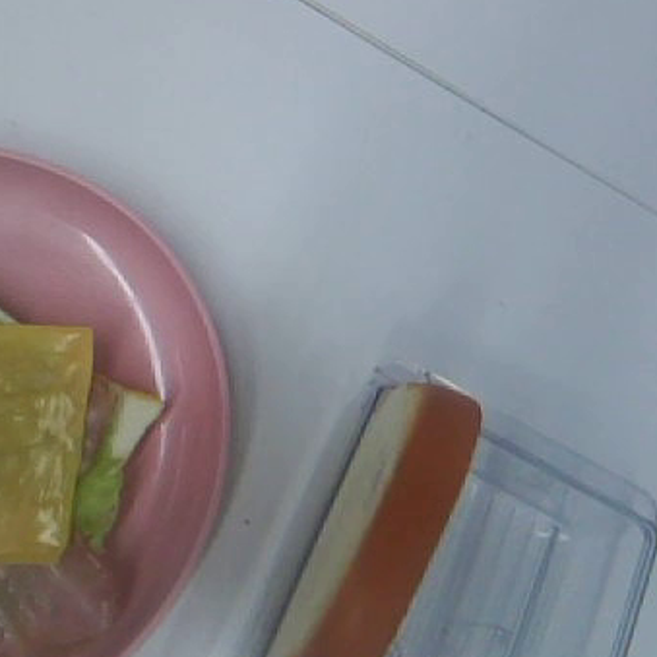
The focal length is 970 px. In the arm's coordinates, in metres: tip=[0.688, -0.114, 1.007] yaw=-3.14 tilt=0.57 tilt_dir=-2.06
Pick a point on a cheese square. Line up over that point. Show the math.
Cheese square: pixel (0, 384)
Spot straight below the gripper: (118, 404)
Offset right in the image ≈ -0.040 m
Offset up in the image ≈ 0.007 m
Image right, in the arm's axes = (cos(yaw), sin(yaw)) = (cos(-3.14), sin(-3.14)) = (-1.000, -0.002)
Image up, in the arm's axes = (-sin(yaw), cos(yaw)) = (0.002, -1.000)
Move = offset right × image right + offset up × image up = -0.040 × (-1.000, -0.002) + 0.007 × (0.002, -1.000) = (0.040, -0.007) m
Target = tip + move = (0.688, -0.114) + (0.040, -0.007) = (0.728, -0.121) m
Length of the move = √(0.040² + (-0.007)²) = 0.041 m
Lined up already (within 0.02 m)? 0.041 ≥ 0.02, so no
